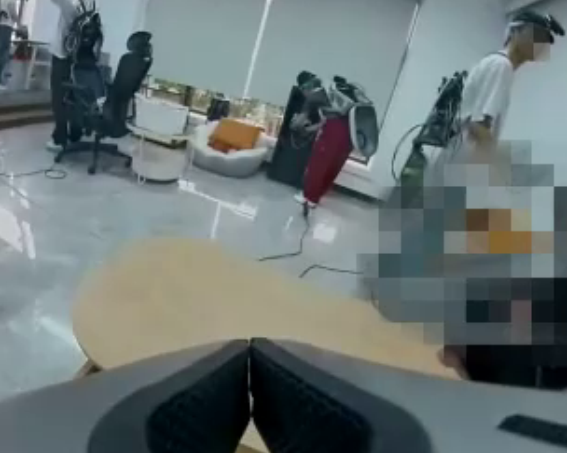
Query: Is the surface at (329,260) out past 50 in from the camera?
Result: yes
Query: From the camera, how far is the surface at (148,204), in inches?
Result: 71.4 in
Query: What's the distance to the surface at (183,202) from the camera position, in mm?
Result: 2015 mm
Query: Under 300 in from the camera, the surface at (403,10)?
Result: yes
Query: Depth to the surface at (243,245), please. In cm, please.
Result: 177.0 cm
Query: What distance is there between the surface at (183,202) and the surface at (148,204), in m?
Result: 0.281 m
